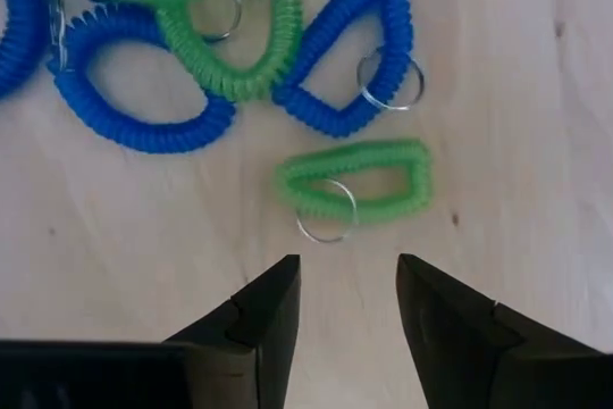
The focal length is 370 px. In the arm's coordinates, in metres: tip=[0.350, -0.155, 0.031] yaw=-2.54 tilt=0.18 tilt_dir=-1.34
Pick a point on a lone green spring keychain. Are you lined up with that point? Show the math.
Lone green spring keychain: pixel (358, 185)
Going straight down, the gripper lands at: (326, 242)
Offset right in the picture ≈ 0.011 m
Offset up in the picture ≈ 0.021 m
Picture right, in the arm's axes = (cos(yaw), sin(yaw)) = (cos(-2.54), sin(-2.54)) = (-0.824, -0.566)
Picture up, in the arm's axes = (-sin(yaw), cos(yaw)) = (0.566, -0.824)
Move = offset right · picture right + offset up · picture up = 0.011 · (-0.824, -0.566) + 0.021 · (0.566, -0.824) = (0.003, -0.024) m
New position = tip + move = (0.350, -0.155) + (0.003, -0.024) = (0.353, -0.179) m
Distance to move = √(0.003² + (-0.024)²) = 0.024 m
Lined up (within 0.02 m)? 0.024 ≥ 0.02, so no
